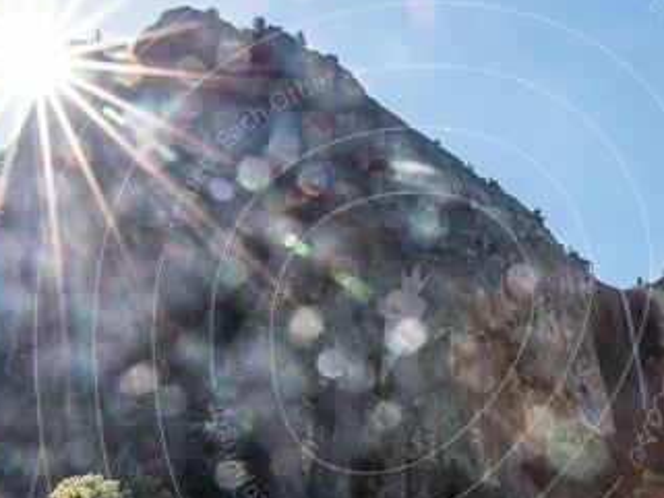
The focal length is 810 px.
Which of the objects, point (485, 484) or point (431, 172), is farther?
point (431, 172)

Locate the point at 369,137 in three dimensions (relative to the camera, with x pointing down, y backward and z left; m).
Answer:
(-10.64, -82.75, -3.94)

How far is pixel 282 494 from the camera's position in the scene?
67131 millimetres

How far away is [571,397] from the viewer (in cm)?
7159

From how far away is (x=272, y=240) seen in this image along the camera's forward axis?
77536mm

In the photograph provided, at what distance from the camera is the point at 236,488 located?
66.0m

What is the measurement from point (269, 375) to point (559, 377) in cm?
2655

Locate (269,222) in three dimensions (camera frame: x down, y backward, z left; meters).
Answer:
(-2.21, -78.68, 5.65)

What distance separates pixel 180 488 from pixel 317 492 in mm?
11528

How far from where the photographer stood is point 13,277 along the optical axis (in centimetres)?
7997

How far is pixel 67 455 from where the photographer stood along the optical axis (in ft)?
225

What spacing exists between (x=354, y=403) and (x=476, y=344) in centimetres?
1211

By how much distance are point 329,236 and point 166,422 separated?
22540 millimetres

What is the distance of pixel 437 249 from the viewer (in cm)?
7525

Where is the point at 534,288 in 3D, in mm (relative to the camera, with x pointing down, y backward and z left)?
(3836, -76459, -19509)

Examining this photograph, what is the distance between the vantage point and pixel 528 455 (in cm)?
6700

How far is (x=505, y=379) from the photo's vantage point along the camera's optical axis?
2748 inches

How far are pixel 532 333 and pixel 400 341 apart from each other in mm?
12438

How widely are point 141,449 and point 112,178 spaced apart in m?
27.9
